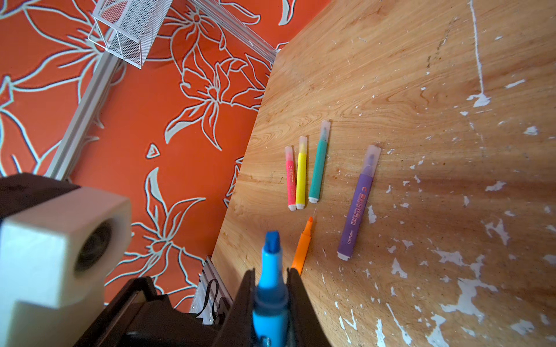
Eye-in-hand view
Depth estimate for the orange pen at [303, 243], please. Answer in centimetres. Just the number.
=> 28.9
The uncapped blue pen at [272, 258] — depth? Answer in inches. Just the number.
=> 2.9
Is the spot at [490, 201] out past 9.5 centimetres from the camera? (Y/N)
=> Y
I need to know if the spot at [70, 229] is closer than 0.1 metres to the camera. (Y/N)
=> Y
